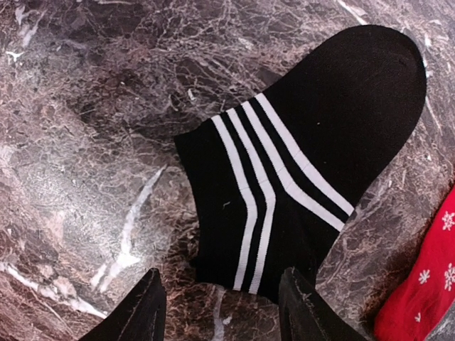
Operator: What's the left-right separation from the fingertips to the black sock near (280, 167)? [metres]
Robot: right by 0.027
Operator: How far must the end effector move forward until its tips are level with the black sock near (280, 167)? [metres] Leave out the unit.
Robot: 0.037
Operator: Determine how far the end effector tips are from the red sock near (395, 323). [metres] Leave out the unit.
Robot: 0.119
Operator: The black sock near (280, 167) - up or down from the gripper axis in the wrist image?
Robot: up
